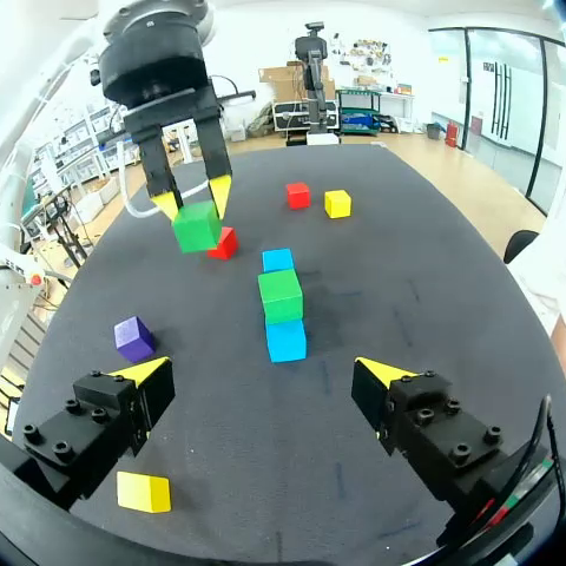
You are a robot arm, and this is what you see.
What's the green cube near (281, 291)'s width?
2.9 centimetres
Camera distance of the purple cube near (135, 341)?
20.1 centimetres
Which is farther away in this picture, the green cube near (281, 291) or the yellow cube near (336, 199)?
the yellow cube
